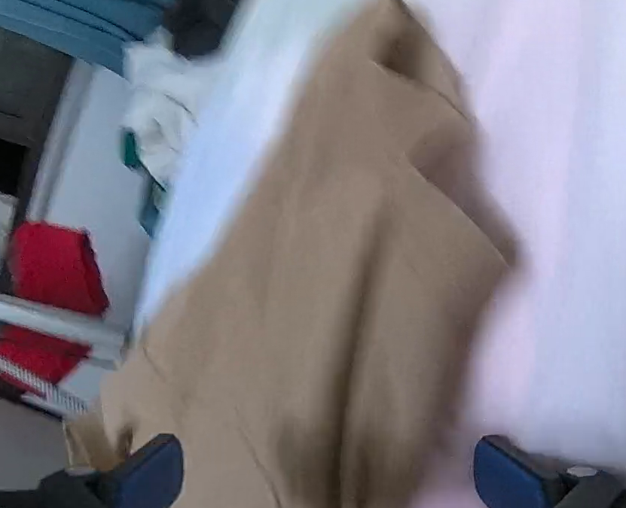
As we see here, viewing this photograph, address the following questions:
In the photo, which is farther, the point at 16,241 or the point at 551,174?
the point at 16,241

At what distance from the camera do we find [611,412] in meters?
0.096

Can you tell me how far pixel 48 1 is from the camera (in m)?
1.238

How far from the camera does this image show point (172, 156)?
3.443 ft

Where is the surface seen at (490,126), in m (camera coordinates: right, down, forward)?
(0.049, -0.037, 0.149)

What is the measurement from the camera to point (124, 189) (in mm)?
1537

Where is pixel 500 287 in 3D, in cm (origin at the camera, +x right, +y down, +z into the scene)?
(4.7, 0.8, 13.5)

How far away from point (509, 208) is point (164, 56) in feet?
3.577

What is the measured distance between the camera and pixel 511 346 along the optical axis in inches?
4.97

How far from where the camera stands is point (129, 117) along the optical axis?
44.31 inches

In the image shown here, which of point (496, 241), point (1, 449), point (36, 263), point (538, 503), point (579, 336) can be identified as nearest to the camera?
point (538, 503)

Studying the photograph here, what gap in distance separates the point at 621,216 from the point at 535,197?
0.087ft

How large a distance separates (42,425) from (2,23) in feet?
3.417

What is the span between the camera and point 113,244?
5.120 feet

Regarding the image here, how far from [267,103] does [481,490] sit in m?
0.269

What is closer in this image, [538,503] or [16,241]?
[538,503]

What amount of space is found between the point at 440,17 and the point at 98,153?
1476 millimetres

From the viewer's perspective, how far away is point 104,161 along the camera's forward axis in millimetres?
1506

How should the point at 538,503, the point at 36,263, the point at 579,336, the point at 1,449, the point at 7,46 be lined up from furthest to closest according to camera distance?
the point at 7,46
the point at 36,263
the point at 1,449
the point at 579,336
the point at 538,503

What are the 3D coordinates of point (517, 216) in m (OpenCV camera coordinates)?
(0.050, -0.010, 0.132)

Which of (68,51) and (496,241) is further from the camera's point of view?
(68,51)

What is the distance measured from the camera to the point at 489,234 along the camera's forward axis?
0.143 m

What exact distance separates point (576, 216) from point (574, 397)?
40 millimetres
